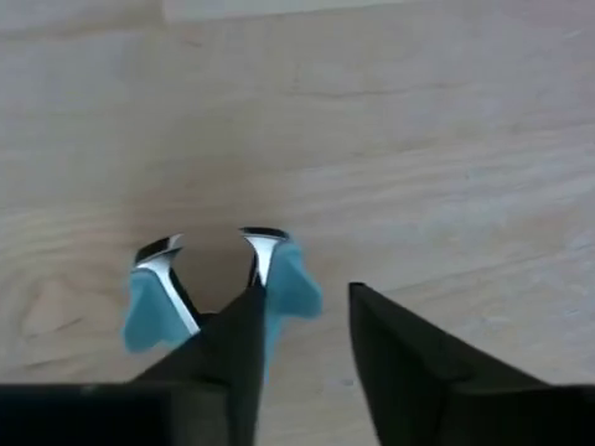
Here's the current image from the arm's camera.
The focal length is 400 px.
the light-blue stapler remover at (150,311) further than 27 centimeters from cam no
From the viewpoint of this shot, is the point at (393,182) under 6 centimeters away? no
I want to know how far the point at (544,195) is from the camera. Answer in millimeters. 153 millimeters
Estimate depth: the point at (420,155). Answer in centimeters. 13.8 centimeters
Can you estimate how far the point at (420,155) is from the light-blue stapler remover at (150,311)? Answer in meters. 0.101 meters
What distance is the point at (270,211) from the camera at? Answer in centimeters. 12.7 centimeters
